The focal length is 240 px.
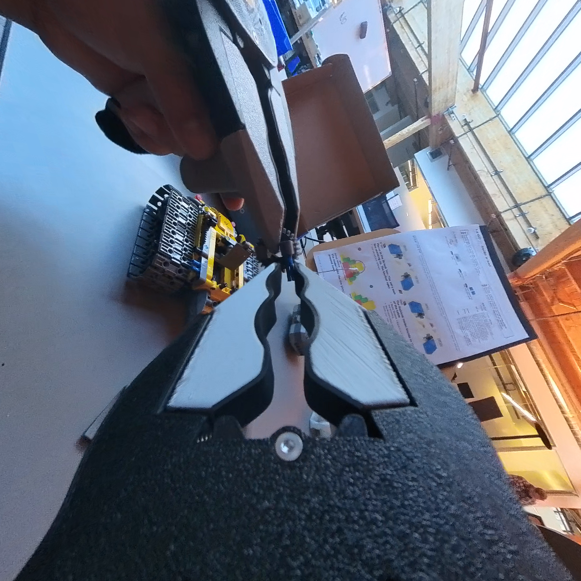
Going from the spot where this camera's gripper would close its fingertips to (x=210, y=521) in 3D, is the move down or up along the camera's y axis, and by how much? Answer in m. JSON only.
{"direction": "down", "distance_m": 0.053}

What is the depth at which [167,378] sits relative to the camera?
0.070m

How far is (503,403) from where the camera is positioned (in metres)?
4.791

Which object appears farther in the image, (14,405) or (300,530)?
(14,405)

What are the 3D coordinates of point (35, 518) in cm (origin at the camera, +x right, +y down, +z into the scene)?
(-15.2, 13.6, 14.6)

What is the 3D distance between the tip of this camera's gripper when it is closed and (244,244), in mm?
145

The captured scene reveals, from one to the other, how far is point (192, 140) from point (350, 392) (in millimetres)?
141

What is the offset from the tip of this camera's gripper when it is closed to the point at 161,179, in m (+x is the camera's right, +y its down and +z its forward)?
(-0.171, -0.133, 0.170)

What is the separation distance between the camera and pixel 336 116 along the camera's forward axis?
1.953 ft

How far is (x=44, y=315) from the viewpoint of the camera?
7.07 inches

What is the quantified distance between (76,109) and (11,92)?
0.166 ft

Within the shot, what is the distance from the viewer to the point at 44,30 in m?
0.120

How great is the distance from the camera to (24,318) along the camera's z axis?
17.0 centimetres

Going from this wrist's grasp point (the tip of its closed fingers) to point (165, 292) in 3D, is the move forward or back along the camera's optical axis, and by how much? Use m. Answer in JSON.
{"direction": "forward", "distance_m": 0.103}

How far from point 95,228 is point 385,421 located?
285 millimetres

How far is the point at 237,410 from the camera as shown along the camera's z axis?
66 mm

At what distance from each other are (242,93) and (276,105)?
0.047 metres

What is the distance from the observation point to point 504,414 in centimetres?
465.6

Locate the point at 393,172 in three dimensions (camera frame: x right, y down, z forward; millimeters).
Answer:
(248, -282, 585)

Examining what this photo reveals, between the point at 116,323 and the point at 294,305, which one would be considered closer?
the point at 116,323

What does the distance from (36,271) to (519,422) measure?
6.670 m

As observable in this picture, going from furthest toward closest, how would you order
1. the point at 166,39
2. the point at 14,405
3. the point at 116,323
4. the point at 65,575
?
the point at 116,323 → the point at 14,405 → the point at 166,39 → the point at 65,575

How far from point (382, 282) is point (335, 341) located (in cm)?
46.6

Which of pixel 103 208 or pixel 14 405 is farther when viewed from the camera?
pixel 103 208

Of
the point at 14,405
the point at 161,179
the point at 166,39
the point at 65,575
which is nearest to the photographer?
the point at 65,575

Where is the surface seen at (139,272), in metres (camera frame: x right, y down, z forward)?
(-0.152, -0.018, 0.244)

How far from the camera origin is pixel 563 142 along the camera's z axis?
4.544 meters
